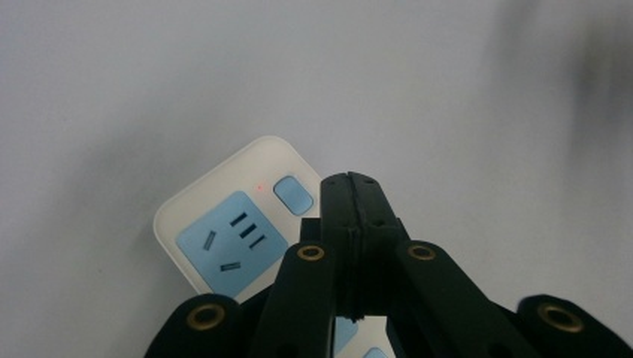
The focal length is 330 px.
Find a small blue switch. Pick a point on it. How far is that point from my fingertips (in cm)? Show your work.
Where the fingertips would meet: at (344, 200), depth: about 11.4 cm
Small blue switch: at (291, 191), depth: about 14.7 cm
Forward = object depth - fingertip depth = 14.7 - 11.4 = 3.3 cm
Right of the fingertips: about -2.1 cm
Down from the fingertips: about -0.2 cm
Straight-line distance = sqrt(forward^2 + right^2 + down^2) = sqrt(3.3^2 + (-2.1)^2 + (-0.2)^2) = 3.9 cm
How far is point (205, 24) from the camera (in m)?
0.209
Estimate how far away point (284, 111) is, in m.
0.195
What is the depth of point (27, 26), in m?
0.189
